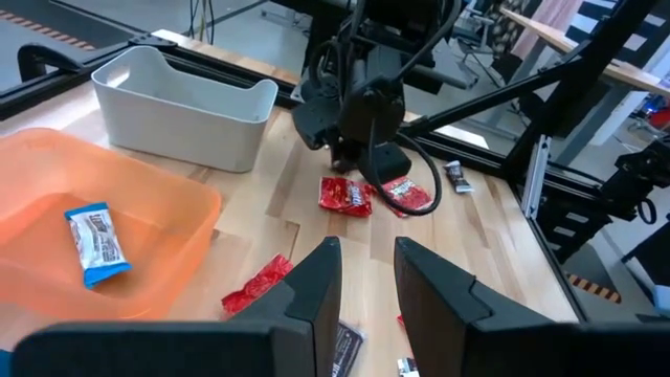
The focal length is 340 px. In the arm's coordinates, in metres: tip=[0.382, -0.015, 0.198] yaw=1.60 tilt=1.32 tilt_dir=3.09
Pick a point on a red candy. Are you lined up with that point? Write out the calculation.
Red candy: pixel (408, 194)
Spot straight below the gripper: below the picture
Offset right in the picture ~ 0.153 m
Offset up in the picture ~ 0.334 m
Picture right, in the arm's axes = (cos(yaw), sin(yaw)) = (cos(1.60), sin(1.60)) = (-0.029, 1.000)
Picture up, in the arm's axes = (-sin(yaw), cos(yaw)) = (-1.000, -0.029)
Move = offset right * picture right + offset up * picture up = 0.153 * (-0.029, 1.000) + 0.334 * (-1.000, -0.029) = (-0.338, 0.143) m
Target = tip + move = (0.382, -0.015) + (-0.338, 0.143) = (0.044, 0.128) m
Distance to move = sqrt((-0.338)**2 + 0.143**2) = 0.367 m
Lined up (within 0.02 m)? 0.367 >= 0.02, so no
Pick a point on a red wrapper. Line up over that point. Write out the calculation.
Red wrapper: pixel (345, 194)
Spot straight below the gripper: below the picture
Offset right in the picture ~ 0.055 m
Offset up in the picture ~ 0.292 m
Picture right, in the arm's axes = (cos(yaw), sin(yaw)) = (cos(1.60), sin(1.60)) = (-0.029, 1.000)
Picture up, in the arm's axes = (-sin(yaw), cos(yaw)) = (-1.000, -0.029)
Move = offset right * picture right + offset up * picture up = 0.055 * (-0.029, 1.000) + 0.292 * (-1.000, -0.029) = (-0.294, 0.047) m
Target = tip + move = (0.382, -0.015) + (-0.294, 0.047) = (0.088, 0.032) m
Distance to move = sqrt((-0.294)**2 + 0.047**2) = 0.298 m
Lined up before moving (within 0.02 m)? 0.298 >= 0.02, so no
